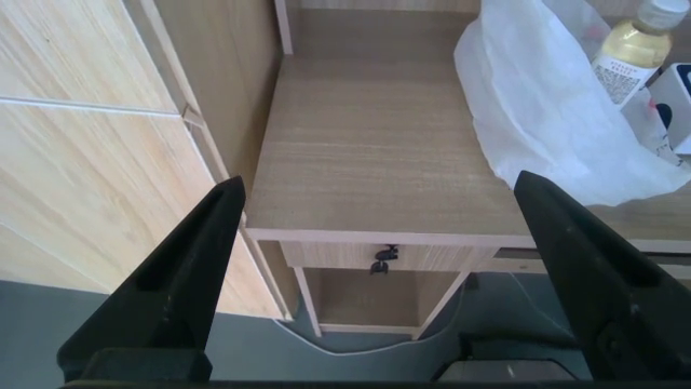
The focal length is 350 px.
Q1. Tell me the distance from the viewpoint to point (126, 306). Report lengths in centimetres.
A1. around 7.7 cm

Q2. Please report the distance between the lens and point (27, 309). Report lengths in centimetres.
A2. around 112.6 cm

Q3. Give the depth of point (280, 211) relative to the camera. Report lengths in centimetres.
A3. around 41.9 cm

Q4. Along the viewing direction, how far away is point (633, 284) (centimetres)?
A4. around 8.6 cm

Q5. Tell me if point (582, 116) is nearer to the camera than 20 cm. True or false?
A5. false

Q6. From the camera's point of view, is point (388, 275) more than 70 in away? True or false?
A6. false

